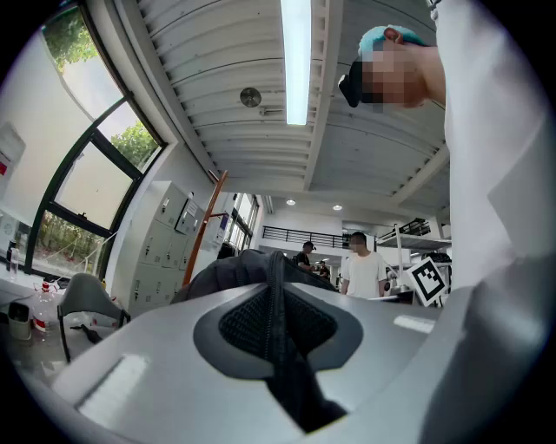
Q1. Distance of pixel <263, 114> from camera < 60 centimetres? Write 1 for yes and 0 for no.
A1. 0

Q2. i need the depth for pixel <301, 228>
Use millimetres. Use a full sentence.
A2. Seen from the camera, pixel <301, 228> lies at a depth of 5859 millimetres.

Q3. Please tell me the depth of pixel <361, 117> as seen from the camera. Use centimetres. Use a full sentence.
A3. The depth of pixel <361, 117> is 112.8 centimetres.

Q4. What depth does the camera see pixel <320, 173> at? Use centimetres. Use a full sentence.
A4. In camera coordinates, pixel <320, 173> has a depth of 220.8 centimetres.

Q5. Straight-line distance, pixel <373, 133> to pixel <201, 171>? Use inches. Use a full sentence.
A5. From pixel <373, 133> to pixel <201, 171> it is 109.0 inches.

